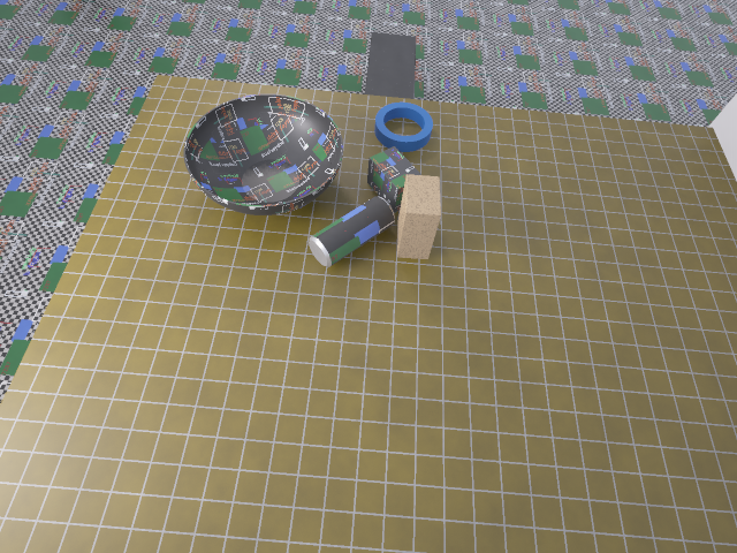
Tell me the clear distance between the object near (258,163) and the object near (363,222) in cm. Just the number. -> 4.4
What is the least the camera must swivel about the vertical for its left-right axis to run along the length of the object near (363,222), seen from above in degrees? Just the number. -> 40
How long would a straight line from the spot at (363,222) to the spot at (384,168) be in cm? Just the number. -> 10.7
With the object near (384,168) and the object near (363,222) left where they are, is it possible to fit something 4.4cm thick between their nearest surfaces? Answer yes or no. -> No
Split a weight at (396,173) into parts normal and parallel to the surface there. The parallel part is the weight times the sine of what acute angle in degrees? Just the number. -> 0
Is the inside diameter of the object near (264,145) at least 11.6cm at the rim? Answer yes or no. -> Yes
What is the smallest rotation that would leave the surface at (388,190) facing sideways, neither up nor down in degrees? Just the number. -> 0
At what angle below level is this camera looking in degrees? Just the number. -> 59
